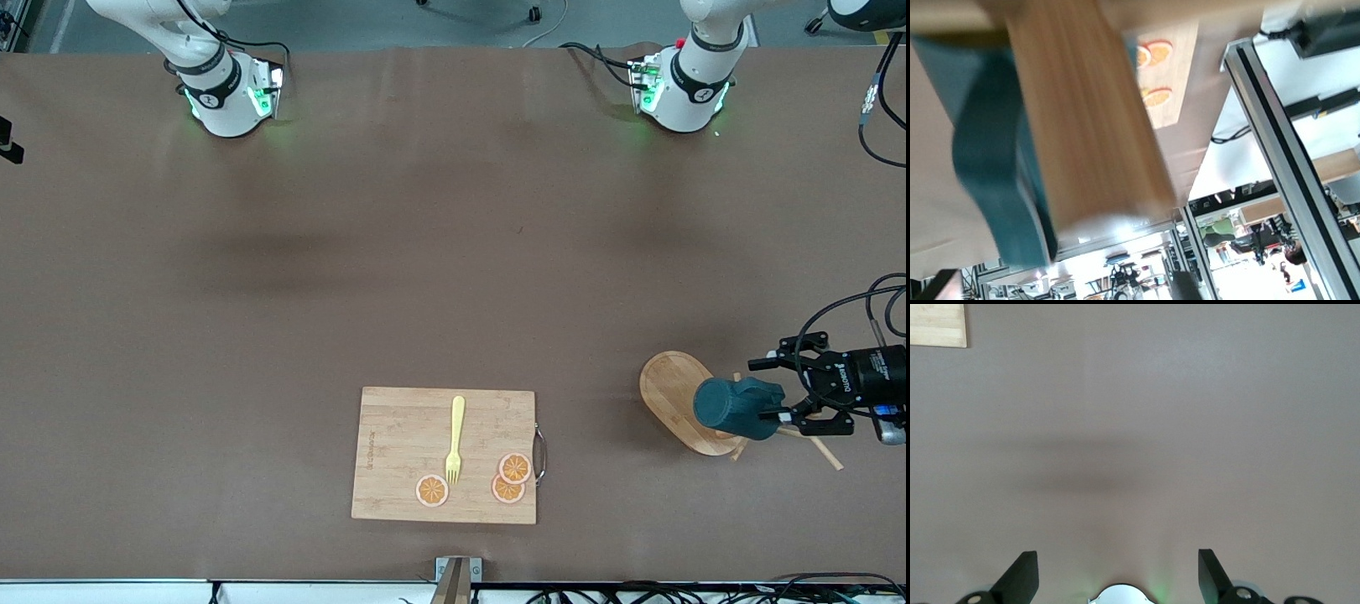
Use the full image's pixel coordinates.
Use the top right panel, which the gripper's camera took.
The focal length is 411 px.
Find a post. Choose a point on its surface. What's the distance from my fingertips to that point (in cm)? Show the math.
Where the fingertips would meet: pixel (1065, 299), depth ~ 16.4 cm
Post: pixel (1078, 76), depth ~ 7.9 cm
Ahead = object depth - fingertip depth = 7.9 - 16.4 = -8.5 cm
Right of the fingertips ~ 0.8 cm
Down from the fingertips ~ -7.5 cm
Straight-line distance = sqrt(ahead**2 + right**2 + down**2) = sqrt((-8.5)**2 + 0.8**2 + (-7.5)**2) = 11.4 cm
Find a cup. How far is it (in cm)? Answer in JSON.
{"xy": [987, 151], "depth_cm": 11.1}
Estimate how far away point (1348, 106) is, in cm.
100.5
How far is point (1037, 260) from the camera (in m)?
0.144
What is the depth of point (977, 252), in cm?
154.7
